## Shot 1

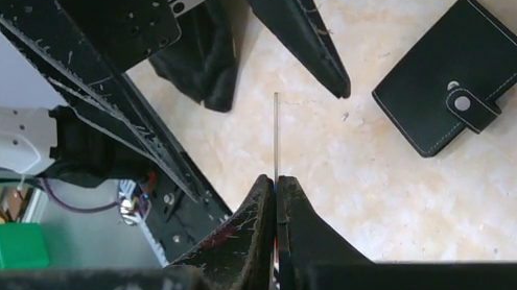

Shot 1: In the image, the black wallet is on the right.
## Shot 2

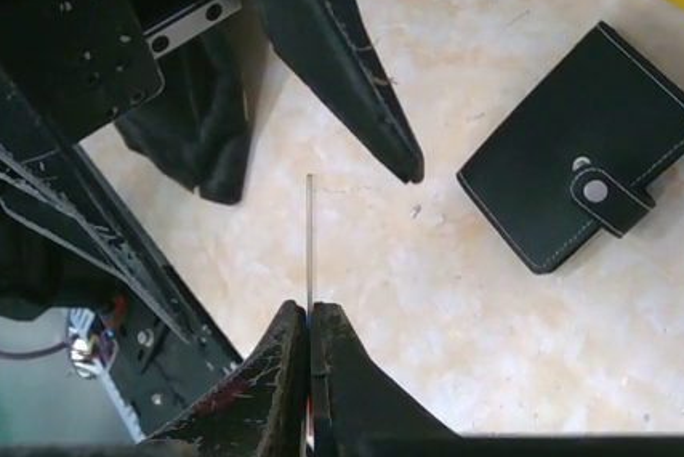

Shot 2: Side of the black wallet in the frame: right.
